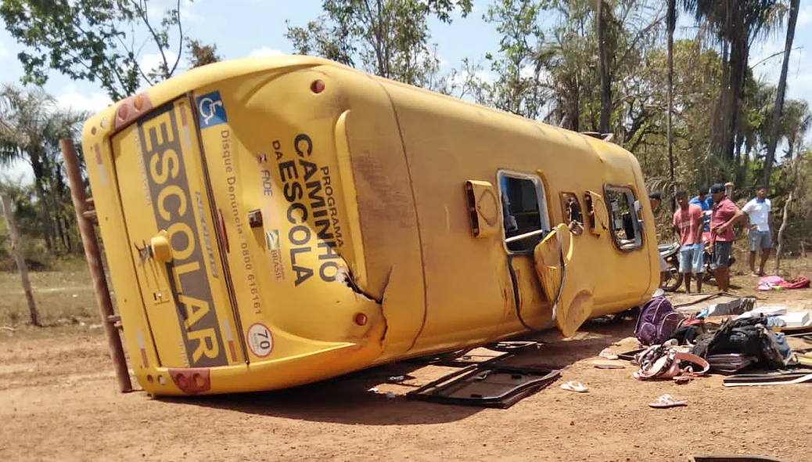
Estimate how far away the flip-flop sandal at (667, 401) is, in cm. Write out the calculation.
Edges: (648, 403), (687, 403)
True size ~ 25.5 cm
Apparent size = 687 - 648 = 39 px
Focal length ~ 660 px
Depth = focal length * true size / apparent size = 660 * 25.5 / 39 = 431.5 cm
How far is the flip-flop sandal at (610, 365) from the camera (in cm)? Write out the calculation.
Edges: (592, 365), (625, 366)
True size ~ 28.2 cm
Apparent size = sqrt((625 - 592)**2 + (366 - 365)**2) = 33 px
Depth = focal length * true size / apparent size = 660 * 28.2 / 33 = 564.0 cm
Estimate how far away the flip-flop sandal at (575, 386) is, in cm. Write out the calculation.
Edges: (559, 385), (588, 390)
True size ~ 21.8 cm
Apparent size = sqrt((588 - 559)**2 + (390 - 385)**2) = 29 px
Depth = focal length * true size / apparent size = 660 * 21.8 / 29 = 496.1 cm
